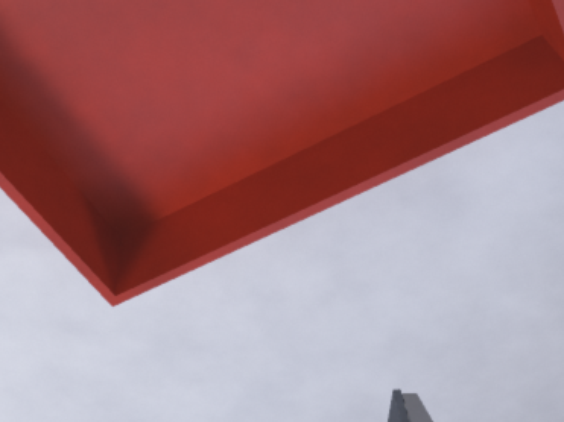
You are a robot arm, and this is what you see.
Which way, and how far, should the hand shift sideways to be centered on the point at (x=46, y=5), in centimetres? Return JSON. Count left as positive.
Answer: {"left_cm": 7.0}
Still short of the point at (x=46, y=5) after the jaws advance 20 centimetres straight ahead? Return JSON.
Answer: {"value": true}
